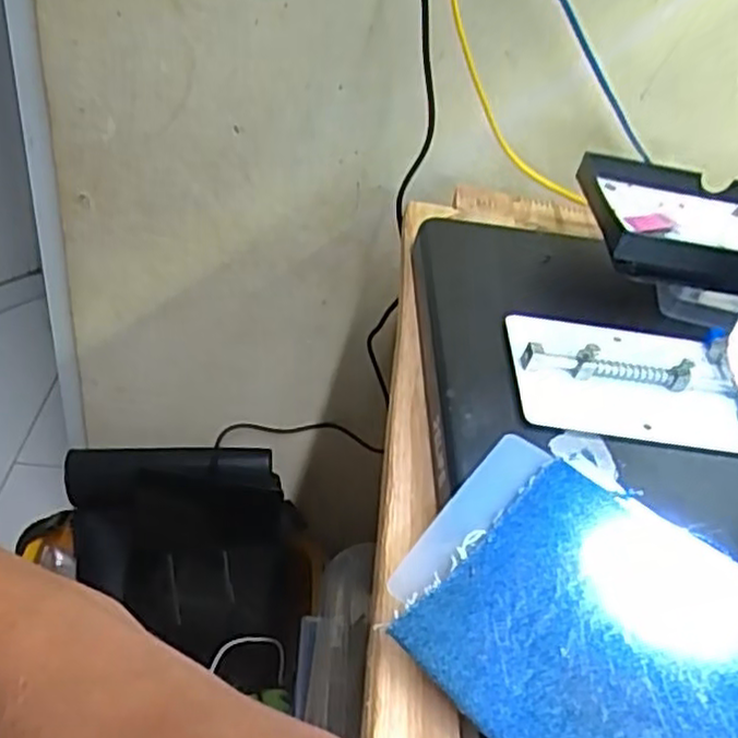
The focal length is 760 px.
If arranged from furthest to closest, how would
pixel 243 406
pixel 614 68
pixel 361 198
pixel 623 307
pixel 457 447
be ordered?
1. pixel 243 406
2. pixel 361 198
3. pixel 614 68
4. pixel 623 307
5. pixel 457 447

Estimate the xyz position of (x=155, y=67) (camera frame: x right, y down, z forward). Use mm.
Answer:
(-158, -219, 567)

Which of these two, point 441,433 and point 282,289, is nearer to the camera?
point 441,433

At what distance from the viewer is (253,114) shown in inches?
22.85

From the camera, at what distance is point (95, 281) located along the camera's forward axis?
0.711 metres

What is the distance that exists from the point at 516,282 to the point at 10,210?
1.161m

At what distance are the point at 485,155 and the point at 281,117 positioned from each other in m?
0.153

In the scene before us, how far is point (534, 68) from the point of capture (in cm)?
53.3

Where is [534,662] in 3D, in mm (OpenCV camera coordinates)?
(58, 104, 268)

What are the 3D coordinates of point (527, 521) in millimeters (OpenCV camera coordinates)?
(64, 63, 313)

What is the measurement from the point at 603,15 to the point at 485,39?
0.072 m

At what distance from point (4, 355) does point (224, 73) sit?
103.6 centimetres

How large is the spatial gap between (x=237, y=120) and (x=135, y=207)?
0.414 feet

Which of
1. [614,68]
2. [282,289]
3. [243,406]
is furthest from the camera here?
[243,406]

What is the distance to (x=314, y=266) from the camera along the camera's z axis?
26.13 inches

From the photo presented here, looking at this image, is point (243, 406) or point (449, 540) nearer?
point (449, 540)

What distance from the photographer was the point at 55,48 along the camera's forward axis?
55.6cm

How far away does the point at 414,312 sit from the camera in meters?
0.441

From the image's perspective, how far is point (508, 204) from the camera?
54.1 cm

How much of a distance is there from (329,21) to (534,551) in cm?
38.2

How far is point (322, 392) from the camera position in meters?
0.773

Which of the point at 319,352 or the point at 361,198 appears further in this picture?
the point at 319,352

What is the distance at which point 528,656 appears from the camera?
26.9cm
